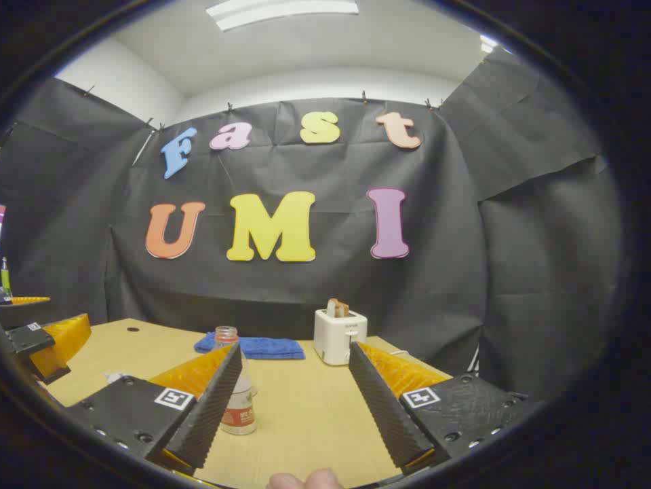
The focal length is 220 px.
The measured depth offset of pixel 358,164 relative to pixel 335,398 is 24 inches.
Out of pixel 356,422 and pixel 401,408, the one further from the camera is pixel 356,422.
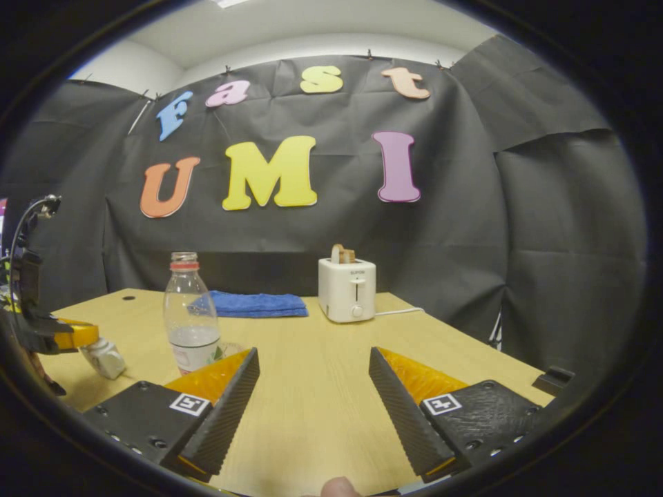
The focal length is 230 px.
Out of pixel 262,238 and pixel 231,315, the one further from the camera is pixel 262,238.
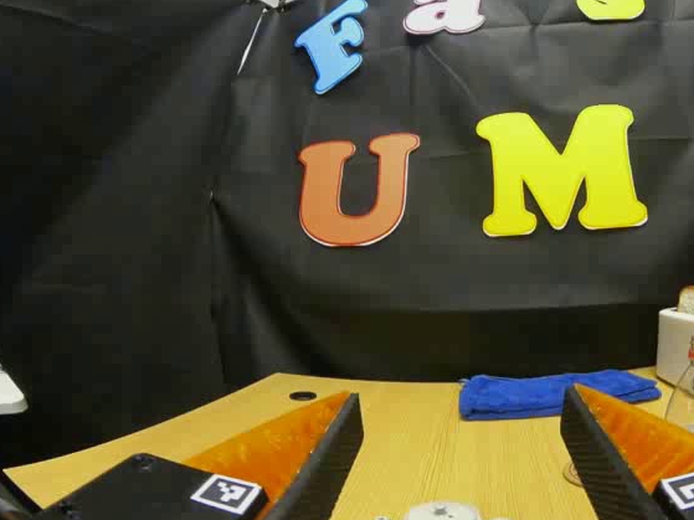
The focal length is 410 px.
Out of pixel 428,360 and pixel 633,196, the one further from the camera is pixel 428,360.
